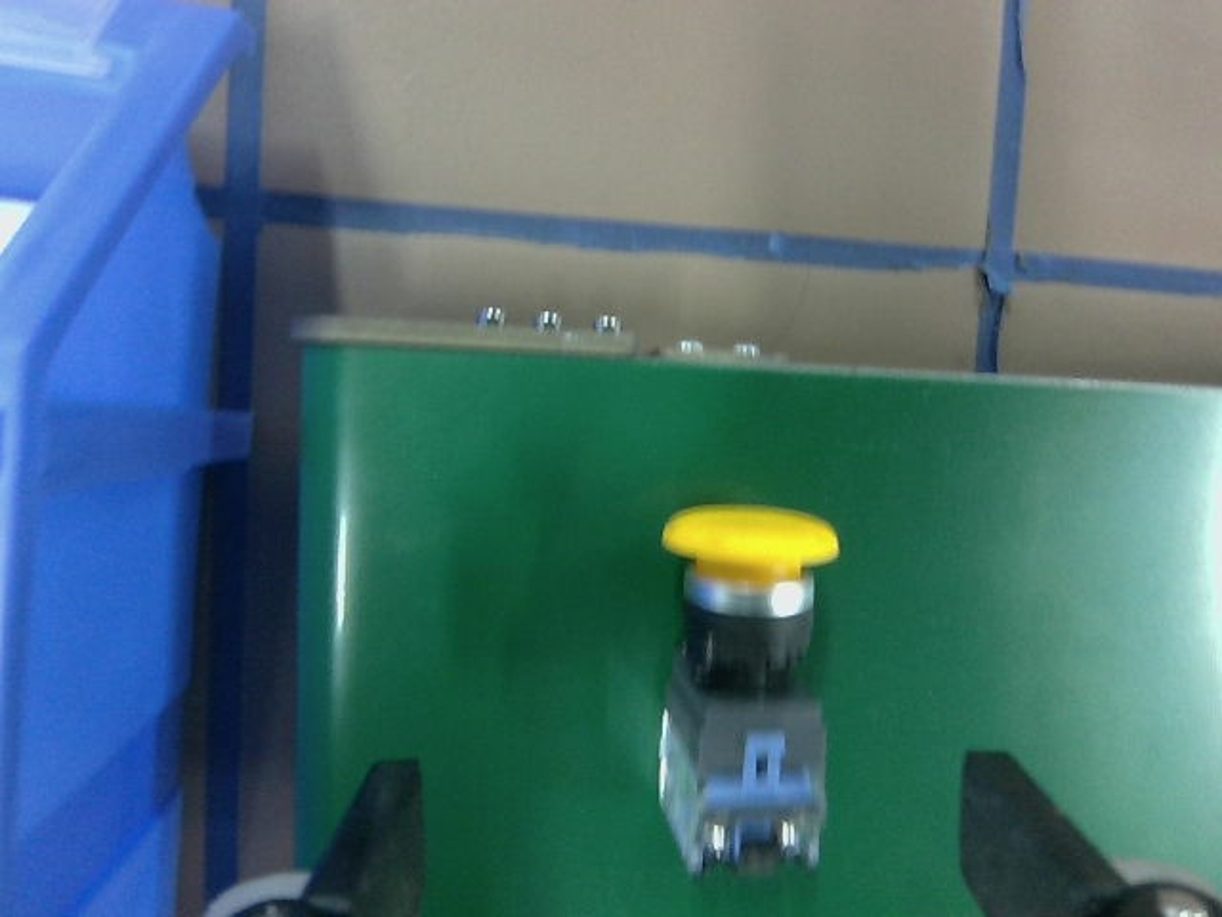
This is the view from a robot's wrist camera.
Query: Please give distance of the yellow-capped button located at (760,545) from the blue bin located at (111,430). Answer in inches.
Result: 5
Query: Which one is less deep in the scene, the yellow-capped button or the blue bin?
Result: blue bin
